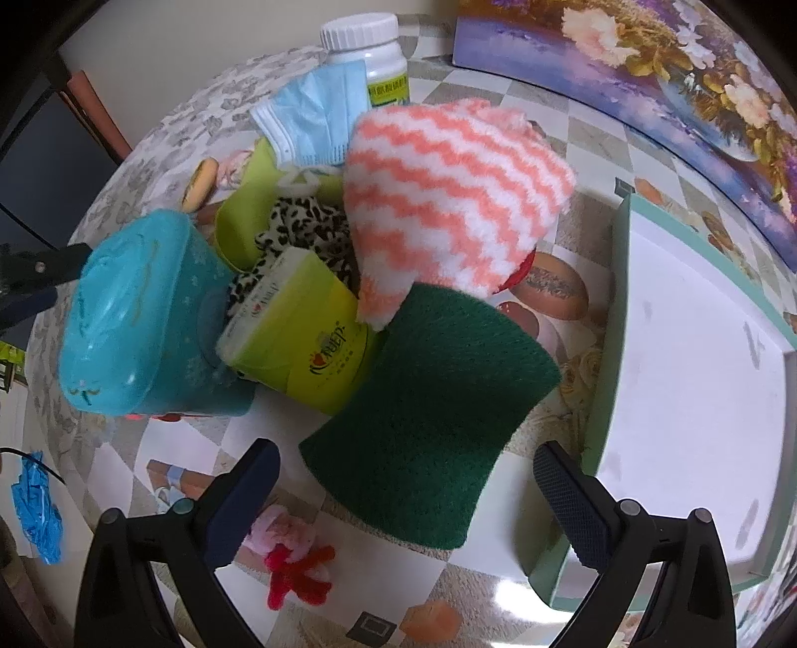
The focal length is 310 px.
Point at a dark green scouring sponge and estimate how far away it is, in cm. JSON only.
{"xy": [408, 455], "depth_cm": 10.5}
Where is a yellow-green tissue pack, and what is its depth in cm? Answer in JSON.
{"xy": [294, 336], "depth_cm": 9.7}
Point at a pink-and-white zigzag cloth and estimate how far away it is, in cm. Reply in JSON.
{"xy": [452, 192], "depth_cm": 10.4}
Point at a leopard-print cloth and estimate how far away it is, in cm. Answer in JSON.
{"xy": [305, 224], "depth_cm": 12.7}
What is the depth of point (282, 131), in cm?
13.8
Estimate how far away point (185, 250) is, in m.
0.085
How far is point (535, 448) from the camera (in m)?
0.131
